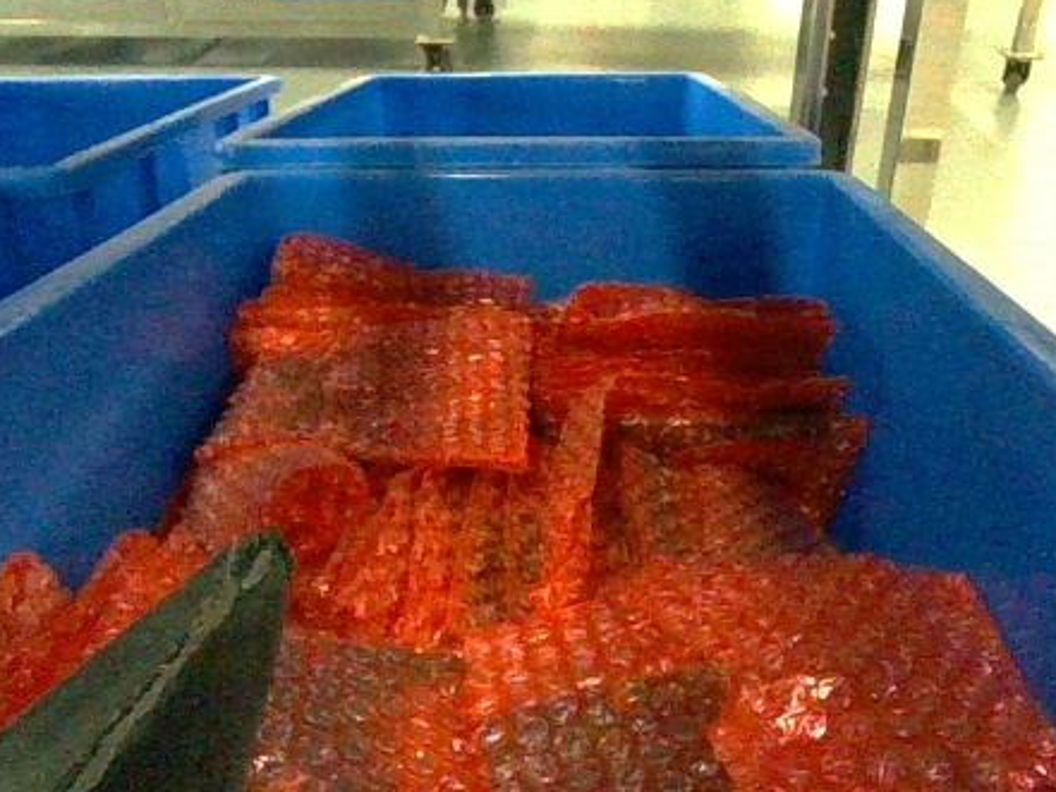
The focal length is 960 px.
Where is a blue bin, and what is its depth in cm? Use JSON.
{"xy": [698, 111], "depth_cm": 89.3}
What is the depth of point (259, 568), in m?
0.091
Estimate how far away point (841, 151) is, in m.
0.808
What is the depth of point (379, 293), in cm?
49.4
